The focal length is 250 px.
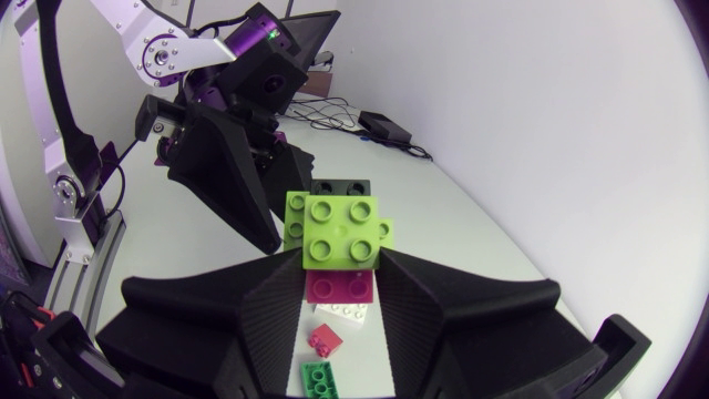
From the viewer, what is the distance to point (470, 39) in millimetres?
708

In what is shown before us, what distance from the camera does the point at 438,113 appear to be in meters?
0.91

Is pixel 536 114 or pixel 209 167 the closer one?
pixel 209 167

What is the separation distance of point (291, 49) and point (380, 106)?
3.851ft

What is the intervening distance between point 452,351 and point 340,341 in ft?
0.83

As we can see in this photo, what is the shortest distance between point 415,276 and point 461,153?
841mm

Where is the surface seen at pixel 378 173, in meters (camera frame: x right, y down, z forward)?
(0.093, -0.037, 0.704)

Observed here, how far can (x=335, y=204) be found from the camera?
109mm

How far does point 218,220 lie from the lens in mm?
390

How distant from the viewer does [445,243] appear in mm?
501

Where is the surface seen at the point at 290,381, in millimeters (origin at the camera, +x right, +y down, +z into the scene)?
(-59, 211, 209)

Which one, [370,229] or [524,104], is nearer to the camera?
[370,229]

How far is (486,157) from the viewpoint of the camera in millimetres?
696

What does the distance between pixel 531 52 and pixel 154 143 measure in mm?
1078

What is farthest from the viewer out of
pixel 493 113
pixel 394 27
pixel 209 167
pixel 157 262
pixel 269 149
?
pixel 394 27

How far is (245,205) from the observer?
132mm

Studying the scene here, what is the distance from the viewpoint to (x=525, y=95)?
21.43 inches

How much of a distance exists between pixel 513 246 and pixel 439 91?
635 millimetres

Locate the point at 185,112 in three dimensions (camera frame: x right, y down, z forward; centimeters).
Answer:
(-9.7, -4.5, 12.7)

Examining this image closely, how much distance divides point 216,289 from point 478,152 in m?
0.84

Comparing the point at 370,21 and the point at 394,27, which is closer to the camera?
the point at 394,27

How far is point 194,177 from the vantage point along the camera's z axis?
0.450 feet

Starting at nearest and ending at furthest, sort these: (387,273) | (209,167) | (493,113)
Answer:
(387,273), (209,167), (493,113)
